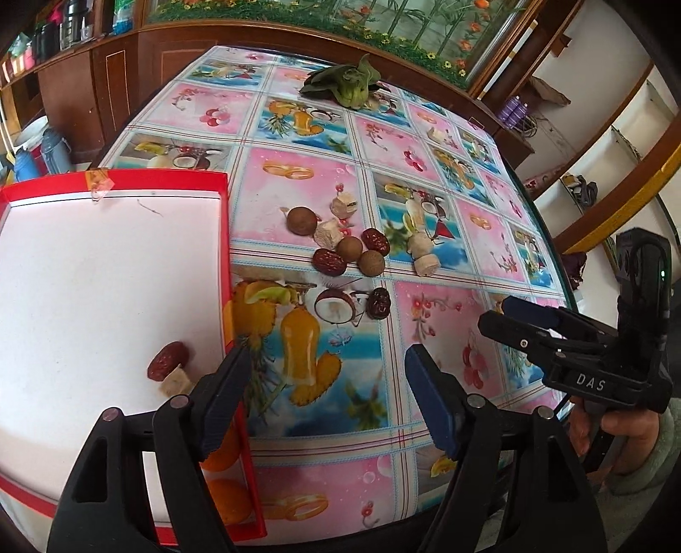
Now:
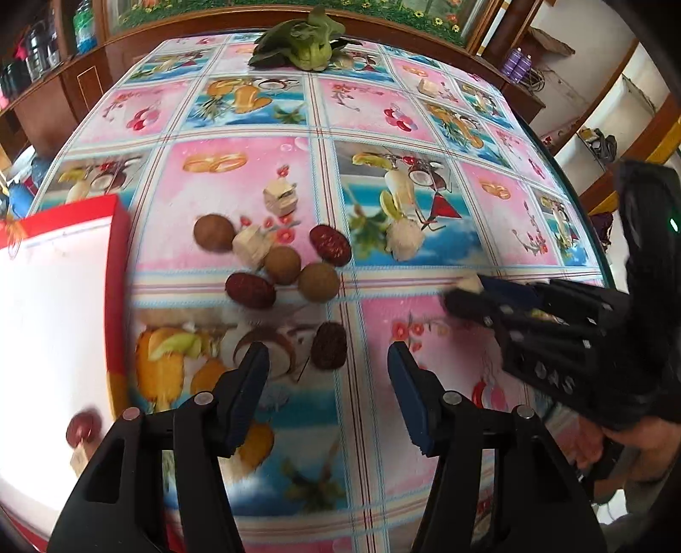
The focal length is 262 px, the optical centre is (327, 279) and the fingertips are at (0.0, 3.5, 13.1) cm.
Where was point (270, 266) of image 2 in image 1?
[343, 248]
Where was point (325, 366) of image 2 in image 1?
[375, 318]
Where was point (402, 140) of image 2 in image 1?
[417, 178]
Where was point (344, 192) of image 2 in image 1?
[380, 210]
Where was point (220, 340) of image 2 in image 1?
[305, 293]
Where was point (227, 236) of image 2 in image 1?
[313, 224]
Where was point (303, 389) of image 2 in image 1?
[360, 332]
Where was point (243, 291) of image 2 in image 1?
[329, 261]
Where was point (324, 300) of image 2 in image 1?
[372, 276]
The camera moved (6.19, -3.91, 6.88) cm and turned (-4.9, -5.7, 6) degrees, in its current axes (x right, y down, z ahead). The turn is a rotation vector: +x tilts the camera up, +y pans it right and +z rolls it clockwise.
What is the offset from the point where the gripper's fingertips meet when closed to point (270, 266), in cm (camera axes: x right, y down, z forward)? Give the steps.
Same point in image 1: (343, 248)
Lens distortion: small
Without the rotation = (343, 248) rotated by (4.9, 5.7, -6) degrees = (365, 222)
Parallax in x = 365 - 270 = 95 px
Pixels from centre = 365 - 327 = 38 px
Depth = (focal length * move right - pixels from centre * move ahead) / parallax = (262 * 6.19 - 38 * 6.88) / 95 = (1621.78 - 261.44) / 95 = 1360.34 / 95 = 14.3 cm
Right of the camera = (x - centre x) * depth / focal length = (270 - 327) * 14.3 / 262 = -3.1 cm
Down from the camera = (y - centre y) * depth / focal length = (266 - 279) * 14.3 / 262 = -0.7 cm
From the fingertips = (right, down, depth) - fingertips = (-3.1, -0.7, 14.3) - (0.0, 3.5, 13.1) = (-3.1, -4.2, 1.2) cm
Between the fingers? no
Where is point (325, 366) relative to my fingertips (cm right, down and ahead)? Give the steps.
Same point in image 1: (375, 318)
Lens distortion: small
Without the rotation = (375, 318) rotated by (4.9, 5.7, -6) degrees = (405, 289)
Parallax in x = 405 - 325 = 80 px
Pixels from centre = 405 - 327 = 78 px
Depth = (focal length * move right - pixels from centre * move ahead) / parallax = (262 * 6.19 - 78 * 6.88) / 80 = (1621.78 - 536.64) / 80 = 1085.14 / 80 = 13.6 cm
Right of the camera ~ -0.1 cm
Down from the camera ~ 4.7 cm
From the fingertips = (right, down, depth) - fingertips = (-0.1, 4.7, 13.6) - (0.0, 3.5, 13.1) = (-0.1, 1.2, 0.5) cm
Between the fingers? maybe
